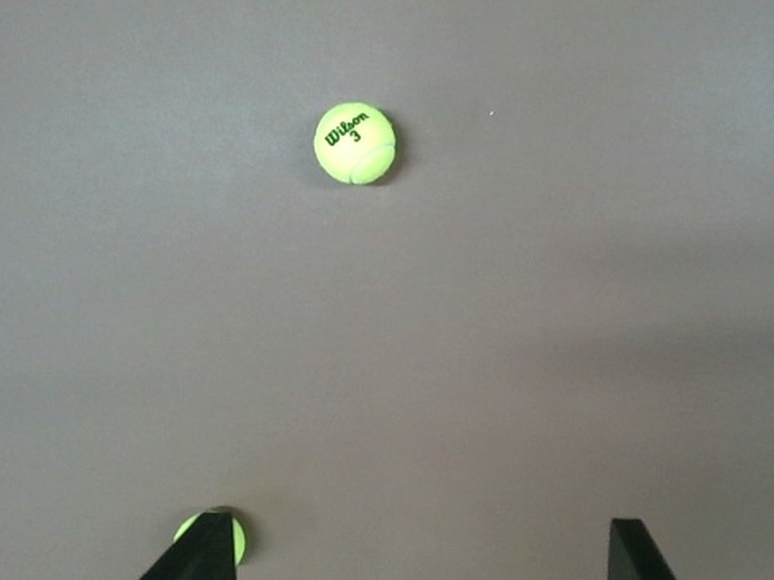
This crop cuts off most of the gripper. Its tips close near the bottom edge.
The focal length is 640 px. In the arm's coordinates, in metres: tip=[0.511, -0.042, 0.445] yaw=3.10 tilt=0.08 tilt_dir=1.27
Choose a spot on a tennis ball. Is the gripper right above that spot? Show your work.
Tennis ball: pixel (353, 133)
Spot straight below the gripper: (461, 299)
Error right in the image ≈ -0.084 m
Error up in the image ≈ 0.149 m
Image right, in the arm's axes = (cos(yaw), sin(yaw)) = (cos(3.10), sin(3.10)) = (-0.999, 0.042)
Image up, in the arm's axes = (-sin(yaw), cos(yaw)) = (-0.042, -0.999)
Move = error right × image right + error up × image up = -0.084 × (-0.999, 0.042) + 0.149 × (-0.042, -0.999) = (0.078, -0.152) m
Goal = tip + move = (0.511, -0.042) + (0.078, -0.152) = (0.589, -0.194) m
Length of the move = √(0.078² + (-0.152)²) = 0.171 m
Lined up (within 0.02 m)? 0.171 ≥ 0.02, so no
